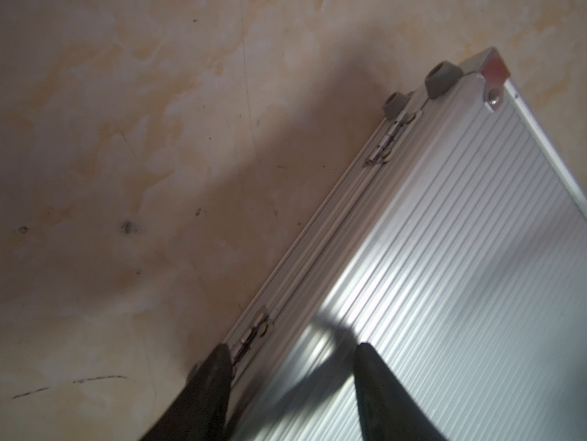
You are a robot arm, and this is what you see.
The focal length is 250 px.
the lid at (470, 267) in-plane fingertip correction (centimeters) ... 7.6 to the right / 2.4 up
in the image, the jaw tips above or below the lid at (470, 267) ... below
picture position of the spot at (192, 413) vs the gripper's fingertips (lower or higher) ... lower
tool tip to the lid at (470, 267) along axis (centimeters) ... 2.1
